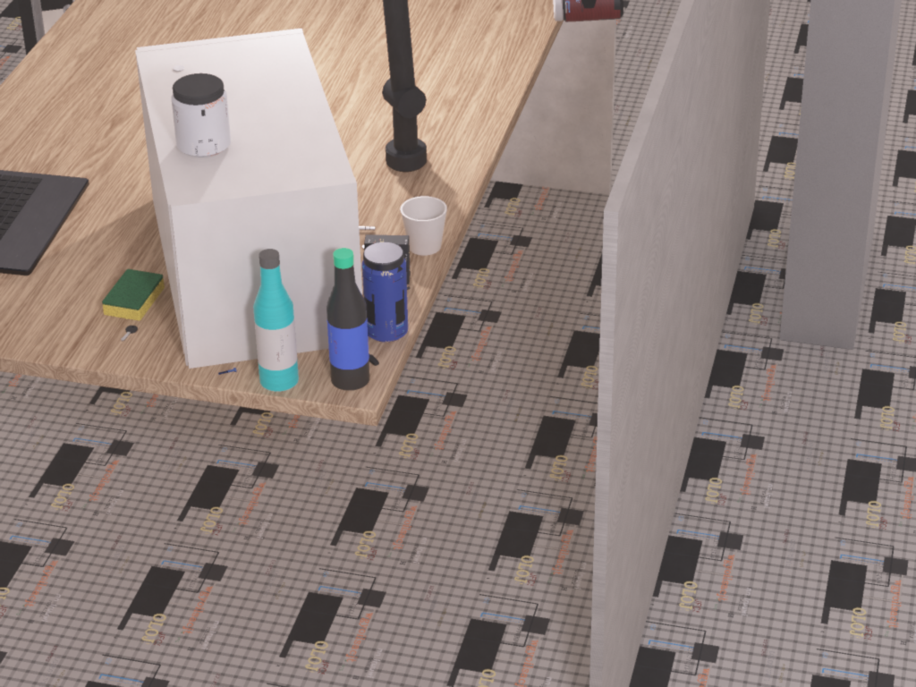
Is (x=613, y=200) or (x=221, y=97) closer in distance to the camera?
(x=613, y=200)

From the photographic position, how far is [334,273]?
3205mm

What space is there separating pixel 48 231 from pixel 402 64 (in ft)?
2.192

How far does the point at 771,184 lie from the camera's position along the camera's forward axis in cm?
512.1

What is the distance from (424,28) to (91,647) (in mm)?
1369

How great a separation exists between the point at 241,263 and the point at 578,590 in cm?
113.1

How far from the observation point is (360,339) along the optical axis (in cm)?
314.7

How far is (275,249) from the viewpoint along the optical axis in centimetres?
315.6

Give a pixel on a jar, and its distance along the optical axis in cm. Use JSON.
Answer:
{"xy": [200, 114], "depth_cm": 313.9}

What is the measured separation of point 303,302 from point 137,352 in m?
0.283

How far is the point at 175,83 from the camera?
3.160 m

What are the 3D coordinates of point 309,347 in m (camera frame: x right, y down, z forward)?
(-0.232, 0.006, 3.275)

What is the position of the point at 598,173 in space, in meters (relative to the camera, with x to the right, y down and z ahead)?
(0.342, -0.411, 5.070)

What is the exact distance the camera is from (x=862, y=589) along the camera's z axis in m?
3.941

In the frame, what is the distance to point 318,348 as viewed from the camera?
3280 mm

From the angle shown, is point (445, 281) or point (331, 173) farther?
point (445, 281)

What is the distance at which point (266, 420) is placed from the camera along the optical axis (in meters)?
4.388

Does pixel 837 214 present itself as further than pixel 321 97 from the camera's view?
Yes
